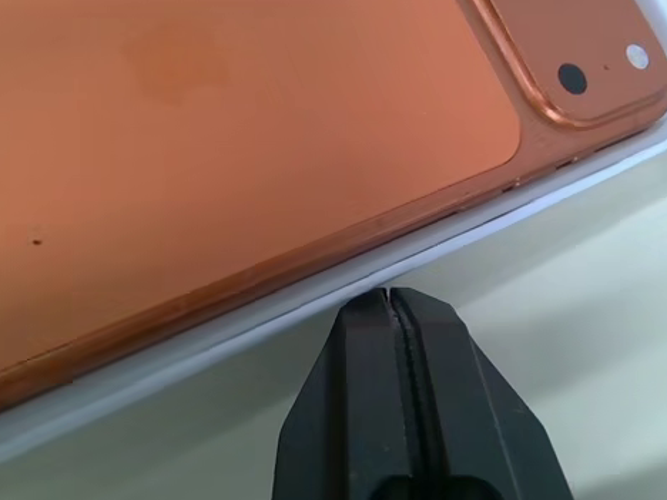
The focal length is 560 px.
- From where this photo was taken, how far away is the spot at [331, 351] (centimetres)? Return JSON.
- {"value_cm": 7.4}
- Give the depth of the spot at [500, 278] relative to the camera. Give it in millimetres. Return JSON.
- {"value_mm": 123}
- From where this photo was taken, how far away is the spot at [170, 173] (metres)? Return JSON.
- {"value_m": 0.082}
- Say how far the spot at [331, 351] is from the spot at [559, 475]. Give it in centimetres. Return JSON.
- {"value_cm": 3.1}
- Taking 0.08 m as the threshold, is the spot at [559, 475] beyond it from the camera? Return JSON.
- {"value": false}
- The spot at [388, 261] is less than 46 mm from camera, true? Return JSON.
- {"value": false}
